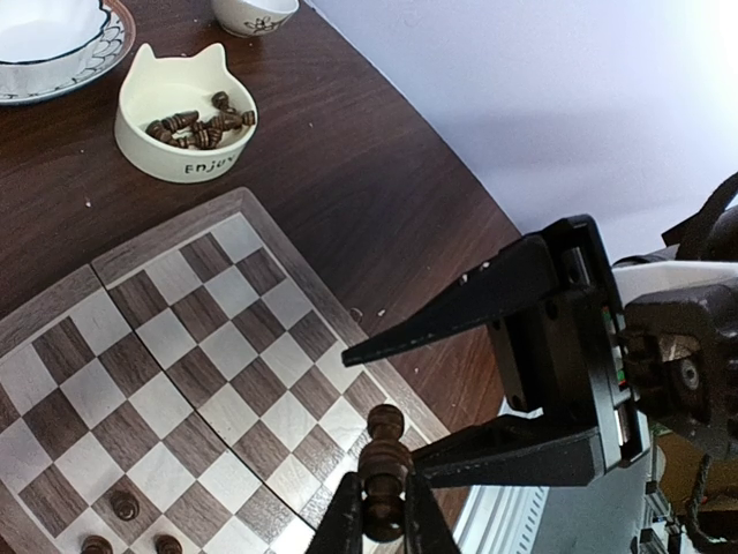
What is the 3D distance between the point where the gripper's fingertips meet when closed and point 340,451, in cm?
17.6

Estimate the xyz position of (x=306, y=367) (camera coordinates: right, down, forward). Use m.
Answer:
(-0.052, 0.056, 0.268)

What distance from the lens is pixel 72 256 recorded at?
211mm

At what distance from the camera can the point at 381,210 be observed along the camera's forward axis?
43.1 cm

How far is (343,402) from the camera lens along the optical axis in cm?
27.5

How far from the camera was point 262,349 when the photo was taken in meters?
0.253

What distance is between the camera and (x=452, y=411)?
37.1 centimetres

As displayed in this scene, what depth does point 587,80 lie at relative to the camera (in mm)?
491

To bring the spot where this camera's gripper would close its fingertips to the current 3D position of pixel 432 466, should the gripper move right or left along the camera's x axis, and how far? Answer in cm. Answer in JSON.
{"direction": "right", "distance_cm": 1.8}

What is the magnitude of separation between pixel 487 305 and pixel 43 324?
234 mm

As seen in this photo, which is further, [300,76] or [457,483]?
[300,76]

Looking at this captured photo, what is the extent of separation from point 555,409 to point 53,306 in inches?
10.61

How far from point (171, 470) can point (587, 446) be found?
20.9 centimetres

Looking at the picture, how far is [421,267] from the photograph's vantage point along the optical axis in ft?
1.416

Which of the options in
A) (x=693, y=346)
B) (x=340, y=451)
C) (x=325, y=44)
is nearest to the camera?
(x=693, y=346)

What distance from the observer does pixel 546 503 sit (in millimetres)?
395

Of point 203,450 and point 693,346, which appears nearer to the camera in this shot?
point 693,346

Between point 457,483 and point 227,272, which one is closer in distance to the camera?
point 457,483

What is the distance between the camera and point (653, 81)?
1.435 ft

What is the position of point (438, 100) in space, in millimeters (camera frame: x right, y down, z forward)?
(105, -332, 629)

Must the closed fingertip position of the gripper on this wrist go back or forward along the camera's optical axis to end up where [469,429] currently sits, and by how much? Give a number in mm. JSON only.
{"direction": "forward", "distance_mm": 69}

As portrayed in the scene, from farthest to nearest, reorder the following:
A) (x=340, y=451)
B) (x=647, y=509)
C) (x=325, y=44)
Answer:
(x=647, y=509) → (x=325, y=44) → (x=340, y=451)

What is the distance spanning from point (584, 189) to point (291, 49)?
52.1cm

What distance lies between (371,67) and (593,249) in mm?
579

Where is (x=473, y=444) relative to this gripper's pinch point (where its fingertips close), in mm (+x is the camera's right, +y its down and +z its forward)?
(37, 11, 53)

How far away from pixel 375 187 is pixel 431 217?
0.292 ft

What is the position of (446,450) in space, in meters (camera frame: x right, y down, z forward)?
(0.027, 0.064, 0.143)
